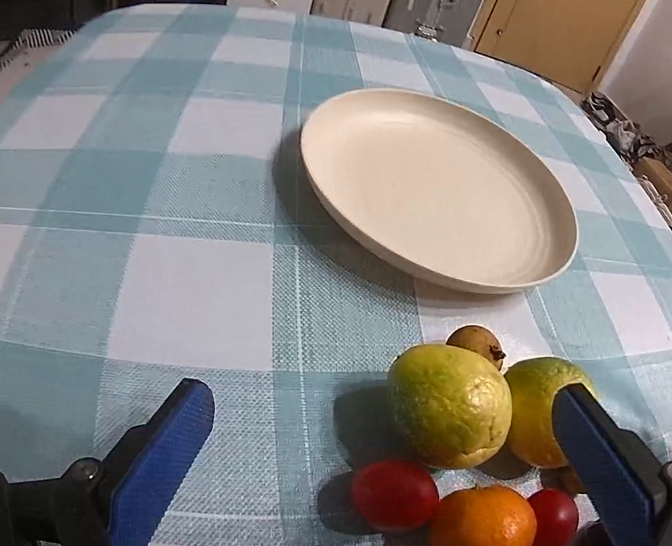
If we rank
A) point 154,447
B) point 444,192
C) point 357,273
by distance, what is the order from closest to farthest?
point 154,447, point 357,273, point 444,192

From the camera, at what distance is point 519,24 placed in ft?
6.548

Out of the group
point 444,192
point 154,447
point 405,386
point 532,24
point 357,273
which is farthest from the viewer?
point 532,24

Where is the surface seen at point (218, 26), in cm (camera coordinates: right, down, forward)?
(-16.1, -31.5, 44.0)

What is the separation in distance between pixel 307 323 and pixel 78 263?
0.141 metres

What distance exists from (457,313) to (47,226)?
268 mm

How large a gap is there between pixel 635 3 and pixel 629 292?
2827 millimetres

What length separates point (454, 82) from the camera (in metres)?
0.467

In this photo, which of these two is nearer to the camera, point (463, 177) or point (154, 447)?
point (154, 447)

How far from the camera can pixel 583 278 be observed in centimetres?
28.5

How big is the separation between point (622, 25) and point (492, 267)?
2903 millimetres

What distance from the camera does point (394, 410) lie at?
6.48 inches

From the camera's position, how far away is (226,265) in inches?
8.89

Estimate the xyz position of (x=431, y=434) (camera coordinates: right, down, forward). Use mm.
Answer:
(37, 65, 150)

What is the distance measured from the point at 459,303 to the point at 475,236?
0.210 feet

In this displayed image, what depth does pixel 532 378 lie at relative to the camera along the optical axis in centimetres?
17.1

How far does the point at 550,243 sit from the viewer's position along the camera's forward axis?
28.5cm

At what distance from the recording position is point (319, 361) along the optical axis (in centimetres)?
20.2

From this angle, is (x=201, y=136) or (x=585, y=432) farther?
(x=201, y=136)

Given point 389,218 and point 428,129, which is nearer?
point 389,218

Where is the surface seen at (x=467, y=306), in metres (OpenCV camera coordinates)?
(0.081, 0.021, 0.241)

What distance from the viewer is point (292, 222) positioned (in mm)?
256

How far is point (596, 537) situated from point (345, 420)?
0.154 metres
